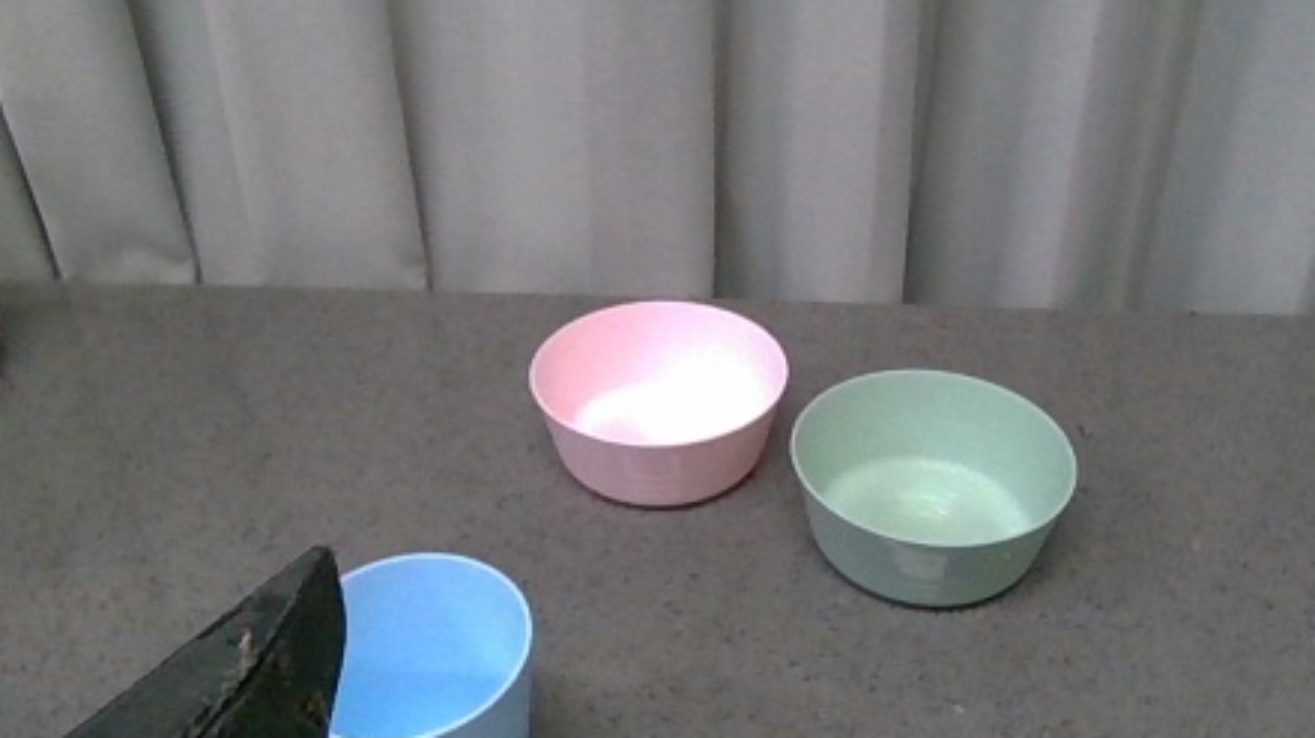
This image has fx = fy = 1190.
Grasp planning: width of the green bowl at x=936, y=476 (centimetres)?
11.5

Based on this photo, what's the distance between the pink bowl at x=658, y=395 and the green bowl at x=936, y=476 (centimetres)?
14.8

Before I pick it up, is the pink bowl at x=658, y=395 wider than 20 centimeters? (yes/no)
No.

